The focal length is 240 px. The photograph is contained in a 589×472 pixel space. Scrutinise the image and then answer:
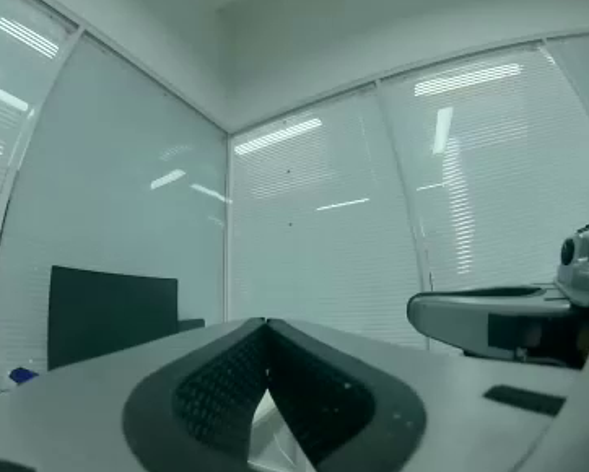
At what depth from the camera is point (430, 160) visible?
1.23 m

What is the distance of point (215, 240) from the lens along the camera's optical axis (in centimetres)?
159.0

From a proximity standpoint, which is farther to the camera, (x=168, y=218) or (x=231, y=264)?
(x=231, y=264)

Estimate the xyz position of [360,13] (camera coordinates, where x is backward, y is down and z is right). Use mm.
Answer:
(-1496, -1762, 589)

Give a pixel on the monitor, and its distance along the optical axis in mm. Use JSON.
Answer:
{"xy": [109, 311], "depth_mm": 734}

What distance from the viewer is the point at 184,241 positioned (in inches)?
52.72

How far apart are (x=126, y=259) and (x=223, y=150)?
114.1 centimetres

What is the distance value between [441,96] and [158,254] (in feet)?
6.07

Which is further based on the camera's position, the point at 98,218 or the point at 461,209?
the point at 461,209

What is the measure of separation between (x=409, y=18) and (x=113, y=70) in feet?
6.67

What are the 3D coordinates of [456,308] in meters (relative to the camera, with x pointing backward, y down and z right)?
(-0.124, 0.041, 0.088)

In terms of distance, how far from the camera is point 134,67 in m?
1.03

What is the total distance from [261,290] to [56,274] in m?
1.10

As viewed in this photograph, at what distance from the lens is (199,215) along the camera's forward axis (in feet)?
4.84

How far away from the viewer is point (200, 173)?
1.52 metres

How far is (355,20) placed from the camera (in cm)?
150.5

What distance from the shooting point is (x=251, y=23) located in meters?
2.00

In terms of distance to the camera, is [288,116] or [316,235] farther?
[288,116]
